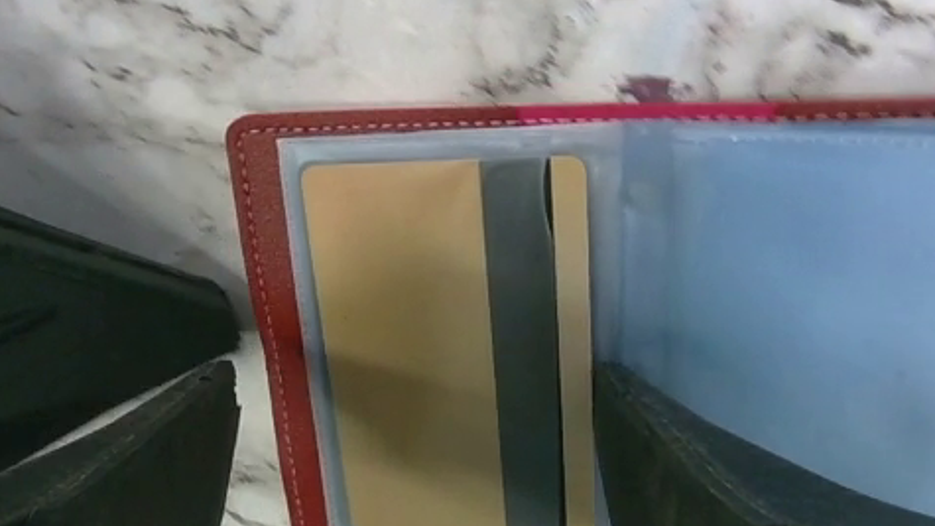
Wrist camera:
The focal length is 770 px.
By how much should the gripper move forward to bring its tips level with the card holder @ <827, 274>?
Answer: 7 mm
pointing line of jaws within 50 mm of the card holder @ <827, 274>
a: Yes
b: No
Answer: b
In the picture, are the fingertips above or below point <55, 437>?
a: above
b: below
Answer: a
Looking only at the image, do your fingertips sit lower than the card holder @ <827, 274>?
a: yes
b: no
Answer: a
